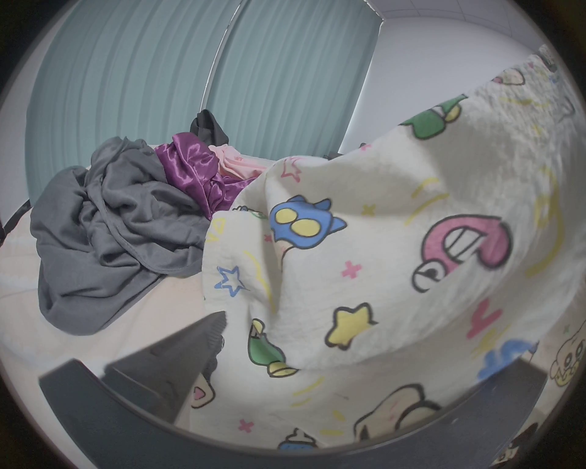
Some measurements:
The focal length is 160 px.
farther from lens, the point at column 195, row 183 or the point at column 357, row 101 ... point at column 357, row 101
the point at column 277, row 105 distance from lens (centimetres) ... 116
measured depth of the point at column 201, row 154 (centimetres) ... 18
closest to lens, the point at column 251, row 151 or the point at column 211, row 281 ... point at column 211, row 281
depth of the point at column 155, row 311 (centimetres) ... 8
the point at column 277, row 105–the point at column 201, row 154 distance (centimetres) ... 142
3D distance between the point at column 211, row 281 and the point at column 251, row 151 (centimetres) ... 144
